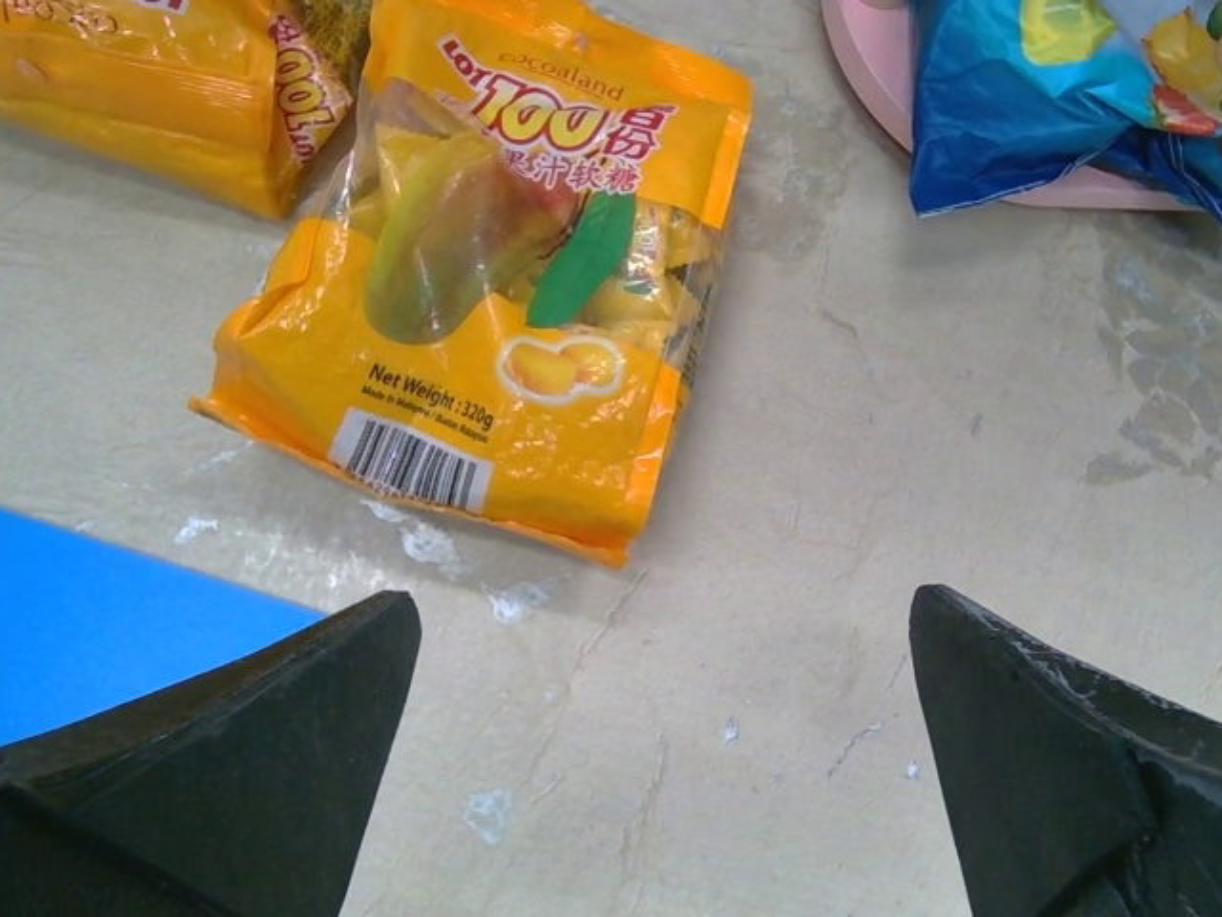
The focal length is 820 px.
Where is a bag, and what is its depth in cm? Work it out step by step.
Pixel: (461, 348)
Edge pixels: (325, 198), (704, 323)
Size in pixels = sqrt((704 - 325)^2 + (323 - 198)^2) = 399 px
True size: about 11.2 cm
Depth = focal length * true size / size in pixels = 820 * 11.2 / 399 = 23.0 cm
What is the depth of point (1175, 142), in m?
0.31
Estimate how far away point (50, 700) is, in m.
0.25
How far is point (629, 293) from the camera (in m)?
0.25
